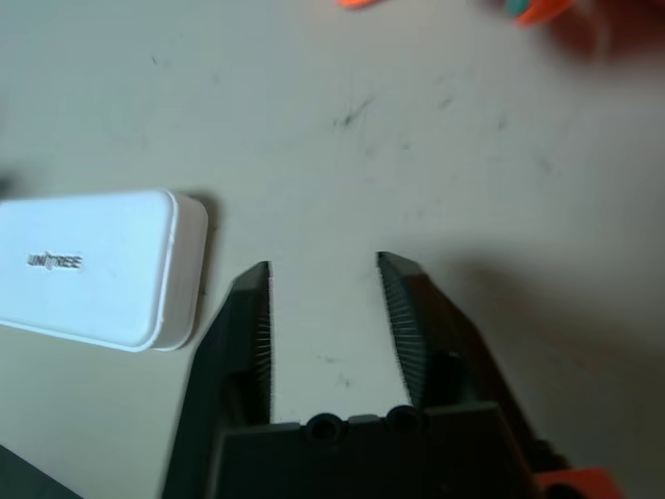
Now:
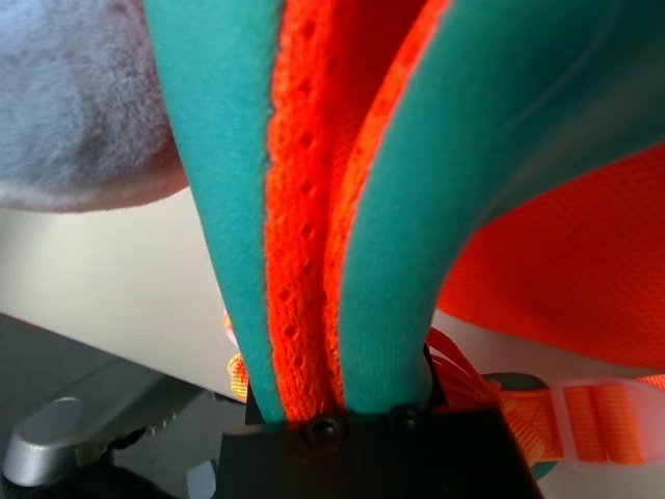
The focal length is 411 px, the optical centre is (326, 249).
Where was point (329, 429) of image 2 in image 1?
on the gripper
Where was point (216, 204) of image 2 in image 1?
moved
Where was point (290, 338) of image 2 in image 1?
moved
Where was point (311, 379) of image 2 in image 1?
moved
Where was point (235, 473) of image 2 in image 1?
on the gripper
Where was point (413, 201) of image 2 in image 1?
out of view
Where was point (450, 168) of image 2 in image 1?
out of view
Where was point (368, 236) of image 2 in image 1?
out of view
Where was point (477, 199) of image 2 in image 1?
out of view
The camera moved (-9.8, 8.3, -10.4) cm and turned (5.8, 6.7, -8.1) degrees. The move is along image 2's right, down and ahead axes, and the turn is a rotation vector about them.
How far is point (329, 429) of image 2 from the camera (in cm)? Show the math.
Match in image 1: it moves with the camera, so can't triangulate
Depth ≈ 7.2 cm
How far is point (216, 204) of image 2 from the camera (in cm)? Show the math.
Match in image 1: it moved, so can't triangulate
Depth ≈ 6.0 cm
